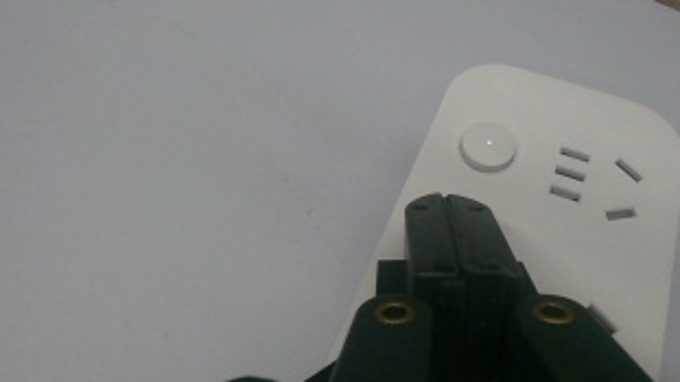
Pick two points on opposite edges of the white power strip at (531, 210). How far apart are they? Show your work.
Real span ≈ 6.8 cm
Edge pixels: (408, 181), (674, 244)
Span in pixels = √((674 − 408)² + (244 − 181)²) = 273 px
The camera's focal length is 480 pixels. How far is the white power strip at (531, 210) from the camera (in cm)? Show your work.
Depth = focal length × real span / span in pixels = 480 × 6.8 / 273 = 12.0 cm
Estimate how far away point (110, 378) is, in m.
0.130
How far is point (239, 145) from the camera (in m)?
0.168
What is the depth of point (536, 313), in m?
0.070
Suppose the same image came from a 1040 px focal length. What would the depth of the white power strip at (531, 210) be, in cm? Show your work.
Depth = focal length × real span / span in pixels = 1040 × 6.8 / 273 = 25.9 cm
